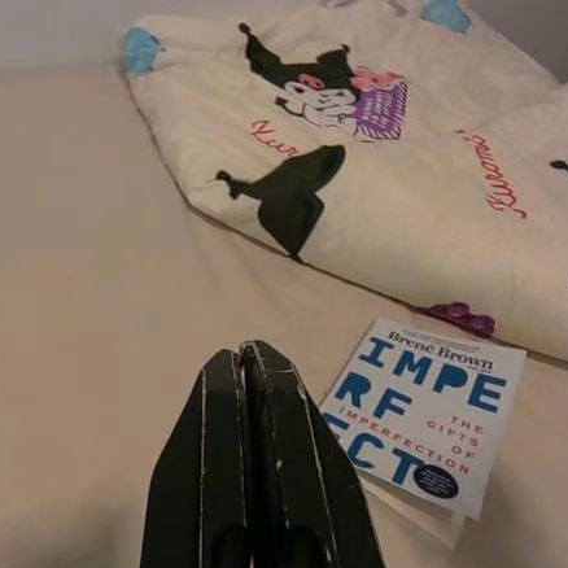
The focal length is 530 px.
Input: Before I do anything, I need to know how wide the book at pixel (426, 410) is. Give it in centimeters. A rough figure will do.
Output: I'd say 14cm.
